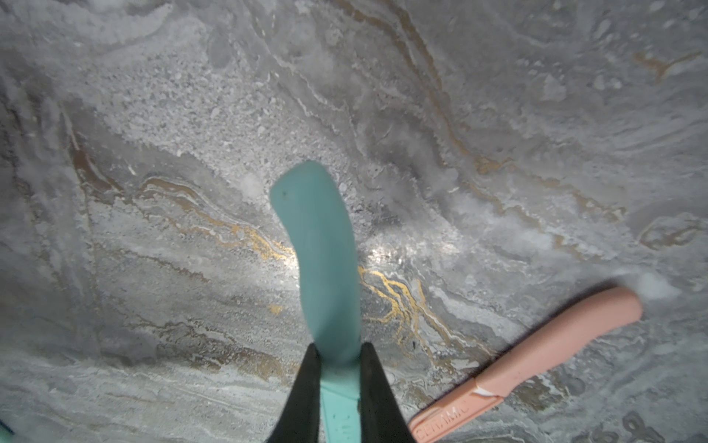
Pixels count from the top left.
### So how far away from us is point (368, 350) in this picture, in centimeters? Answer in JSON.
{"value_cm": 9}

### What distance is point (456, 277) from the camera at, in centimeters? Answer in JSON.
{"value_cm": 13}

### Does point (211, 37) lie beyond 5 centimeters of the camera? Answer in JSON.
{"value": true}

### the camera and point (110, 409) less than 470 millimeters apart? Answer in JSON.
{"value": true}

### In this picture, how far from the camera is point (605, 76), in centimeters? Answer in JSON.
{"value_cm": 9}

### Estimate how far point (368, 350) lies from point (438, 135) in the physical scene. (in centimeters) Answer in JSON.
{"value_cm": 9}

